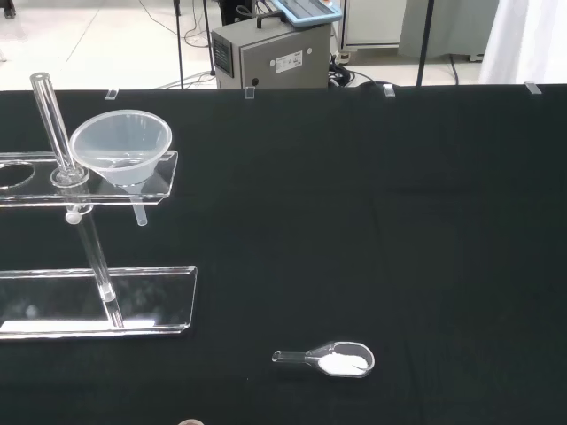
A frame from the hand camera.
Which one is farther, camera-wise: the surface at [18, 289] or the surface at [150, 203]?
a: the surface at [18, 289]
b: the surface at [150, 203]
a

How far is the surface at [410, 43] located from the surface at [50, 99]?
a: 1349 mm
b: 2070 mm
b

does the camera sit more than 700 mm from the surface at [50, 99]
a: No
b: Yes
a

